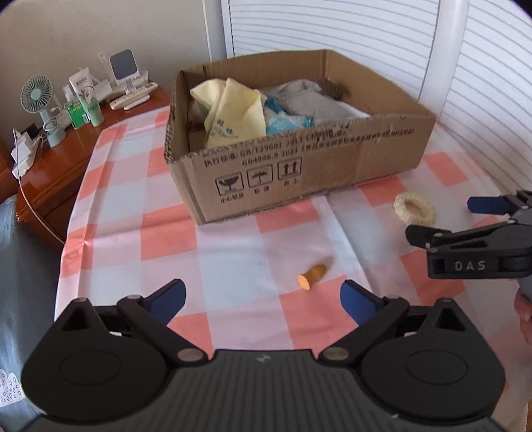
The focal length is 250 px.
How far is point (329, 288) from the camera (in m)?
0.181
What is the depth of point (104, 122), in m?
0.486
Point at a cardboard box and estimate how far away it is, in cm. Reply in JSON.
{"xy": [299, 166], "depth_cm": 19.4}
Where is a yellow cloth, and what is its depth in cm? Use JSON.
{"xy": [233, 113], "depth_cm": 24.4}
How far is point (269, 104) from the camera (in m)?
0.279
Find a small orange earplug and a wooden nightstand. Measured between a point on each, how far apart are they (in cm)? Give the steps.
Small orange earplug: at (312, 274), depth ≈ 18.1 cm
Wooden nightstand: at (57, 166), depth ≈ 40.2 cm
Gap across the image ≈ 53.0 cm
Depth gap = 40.2 - 18.1 = 22.1 cm
Distance = √(gap across the image² + depth gap²) = √(53.0² + 22.1²) = 57.4 cm
